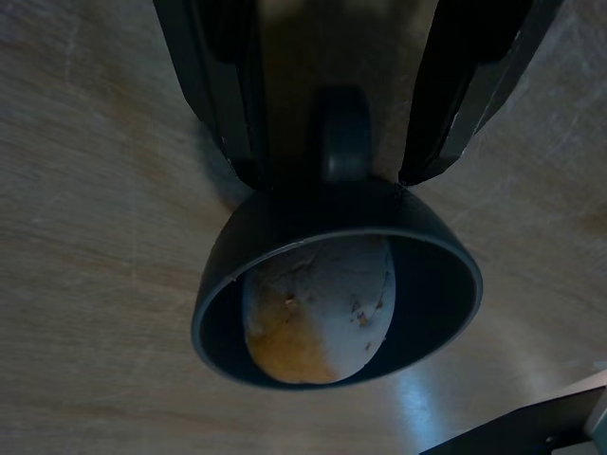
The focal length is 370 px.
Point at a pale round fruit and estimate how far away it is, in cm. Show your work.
Location: (319, 300)
Endpoints: (244, 324), (394, 301)
Size in the image = sqrt((394 - 244)^2 + (324 - 301)^2) = 152 px
True size: about 5.2 cm
Distance = focal length * true size / size in the image = 370 * 5.2 / 152 = 12.7 cm
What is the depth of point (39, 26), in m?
0.098
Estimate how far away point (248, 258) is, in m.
0.094
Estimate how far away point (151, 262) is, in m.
0.171
